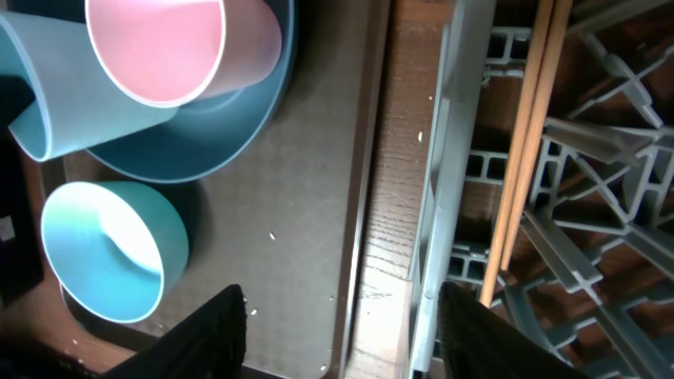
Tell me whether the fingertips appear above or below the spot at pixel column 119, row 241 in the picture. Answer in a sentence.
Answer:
The fingertips appear below the spot at pixel column 119, row 241 in the picture.
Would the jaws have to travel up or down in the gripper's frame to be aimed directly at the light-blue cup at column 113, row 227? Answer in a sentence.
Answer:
In the end effector's frame, pointing straight at the light-blue cup at column 113, row 227 requires the gripper to move down.
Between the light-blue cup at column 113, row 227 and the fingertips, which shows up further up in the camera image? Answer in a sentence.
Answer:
The light-blue cup at column 113, row 227 is further up in the camera image.
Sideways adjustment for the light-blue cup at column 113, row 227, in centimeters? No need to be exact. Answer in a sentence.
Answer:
Measured left/right from the fingertips, the light-blue cup at column 113, row 227 sits 21 centimeters left.
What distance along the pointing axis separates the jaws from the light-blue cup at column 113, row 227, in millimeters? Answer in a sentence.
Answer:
Counting only the direction the gripper points, the light-blue cup at column 113, row 227 is ahead of the jaw tips by 197 millimeters.
